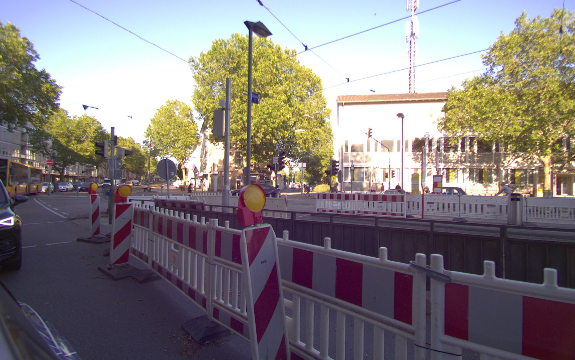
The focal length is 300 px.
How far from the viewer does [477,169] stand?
120ft

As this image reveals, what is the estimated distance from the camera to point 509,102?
24.5 metres

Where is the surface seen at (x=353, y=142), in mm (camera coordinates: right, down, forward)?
(9249, -4630, 39138)

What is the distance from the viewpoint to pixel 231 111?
6398 mm

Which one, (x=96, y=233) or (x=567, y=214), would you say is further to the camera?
(x=567, y=214)

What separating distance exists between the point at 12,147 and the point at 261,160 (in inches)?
2169

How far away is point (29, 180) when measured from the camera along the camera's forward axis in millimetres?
29252

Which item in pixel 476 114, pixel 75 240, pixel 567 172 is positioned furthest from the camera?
pixel 567 172

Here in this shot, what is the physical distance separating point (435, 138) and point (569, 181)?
1564cm

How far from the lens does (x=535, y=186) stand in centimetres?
3517

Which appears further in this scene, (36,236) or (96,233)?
(36,236)

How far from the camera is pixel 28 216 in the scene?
12.9 metres

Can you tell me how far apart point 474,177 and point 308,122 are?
2312 centimetres

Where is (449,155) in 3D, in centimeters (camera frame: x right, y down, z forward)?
(2057, -284, 3687)

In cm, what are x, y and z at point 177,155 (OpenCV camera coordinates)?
(-2225, -475, 6293)

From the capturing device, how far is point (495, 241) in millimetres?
8210

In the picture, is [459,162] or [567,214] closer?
[567,214]

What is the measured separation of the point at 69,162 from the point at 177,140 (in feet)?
79.1

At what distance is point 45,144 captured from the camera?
63.9 metres

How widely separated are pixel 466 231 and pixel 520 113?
27.1 meters

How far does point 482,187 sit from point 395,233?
3375cm

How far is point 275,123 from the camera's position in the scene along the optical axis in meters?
36.5

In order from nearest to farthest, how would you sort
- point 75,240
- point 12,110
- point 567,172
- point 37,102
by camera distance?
point 75,240 → point 567,172 → point 12,110 → point 37,102
